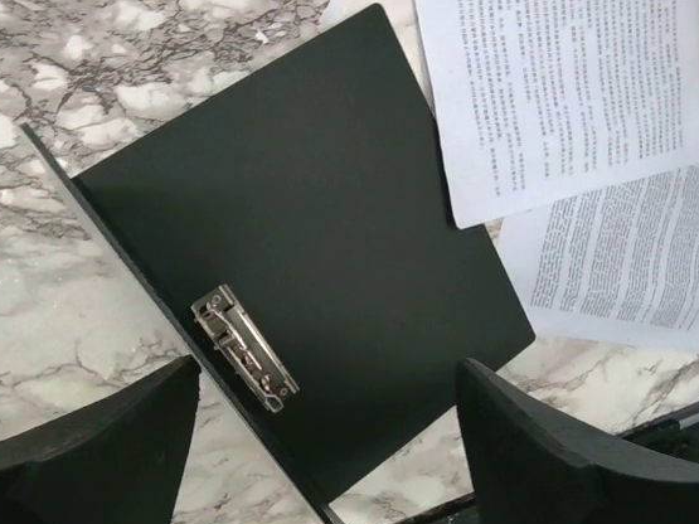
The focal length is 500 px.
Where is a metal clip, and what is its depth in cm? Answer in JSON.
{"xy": [237, 338], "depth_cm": 34.0}
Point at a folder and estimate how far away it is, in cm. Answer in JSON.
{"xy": [278, 217], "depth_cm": 35.0}
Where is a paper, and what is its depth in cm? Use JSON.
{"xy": [567, 97], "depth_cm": 41.4}
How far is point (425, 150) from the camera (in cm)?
37.6
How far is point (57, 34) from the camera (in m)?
0.29
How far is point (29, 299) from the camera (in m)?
0.31
